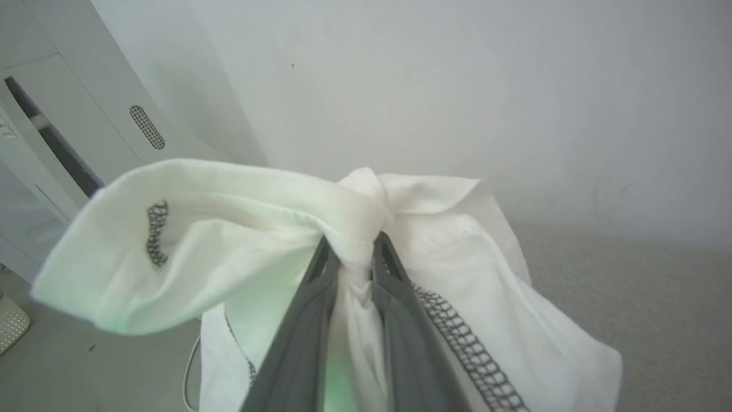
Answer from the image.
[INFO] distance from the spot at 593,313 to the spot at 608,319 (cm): 1.3
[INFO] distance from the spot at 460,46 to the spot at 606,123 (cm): 22.3
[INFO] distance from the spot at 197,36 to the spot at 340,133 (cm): 40.4
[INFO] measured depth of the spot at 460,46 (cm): 39.6
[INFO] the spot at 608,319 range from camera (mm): 272
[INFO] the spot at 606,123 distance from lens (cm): 36.4
